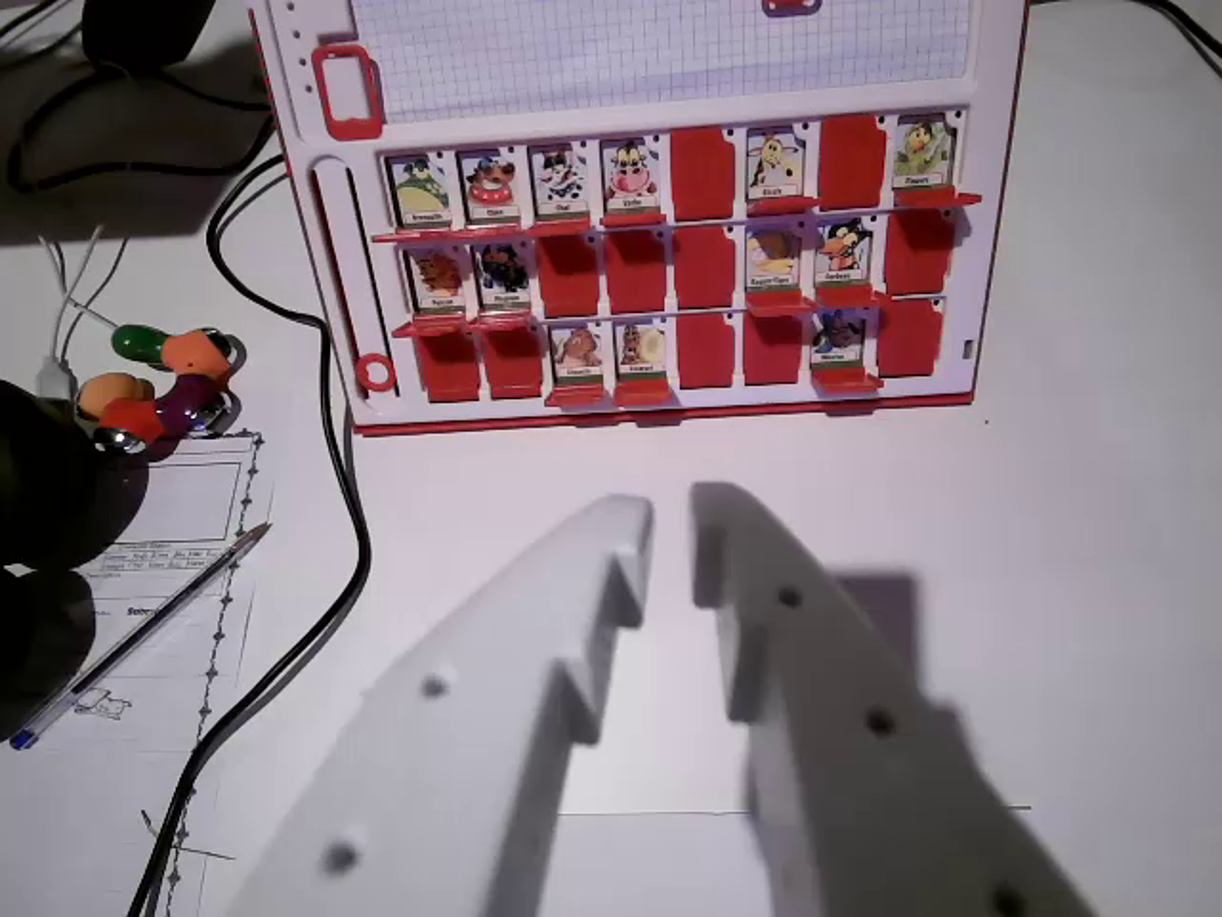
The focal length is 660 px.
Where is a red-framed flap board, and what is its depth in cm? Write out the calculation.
Position in the image: (986, 230)
Endpoints: (300, 217), (1001, 217)
Span in the image = 1001 - 300 = 701 px
Actual span ≈ 30.7 cm
Depth = focal length × actual span / span in the image = 660 × 30.7 / 701 = 28.9 cm
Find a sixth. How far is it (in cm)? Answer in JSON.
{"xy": [774, 256], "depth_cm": 29.9}
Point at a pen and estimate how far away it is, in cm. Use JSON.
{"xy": [144, 631], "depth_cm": 31.3}
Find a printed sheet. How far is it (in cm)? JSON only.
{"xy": [182, 574], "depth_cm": 32.3}
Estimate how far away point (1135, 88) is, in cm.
40.1
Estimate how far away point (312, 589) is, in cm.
31.6
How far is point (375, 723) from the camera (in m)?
0.078
